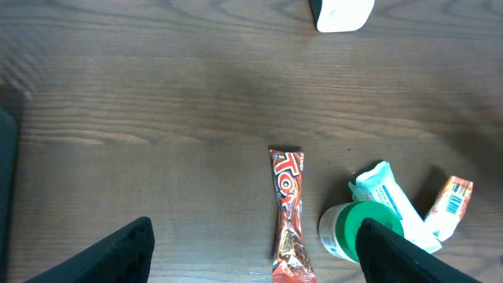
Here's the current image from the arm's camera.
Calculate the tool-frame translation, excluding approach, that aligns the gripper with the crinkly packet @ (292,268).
right: 4.5 cm; down: 18.6 cm

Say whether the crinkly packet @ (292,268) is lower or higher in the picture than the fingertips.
lower

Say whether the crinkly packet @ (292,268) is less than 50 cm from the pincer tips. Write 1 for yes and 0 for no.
1

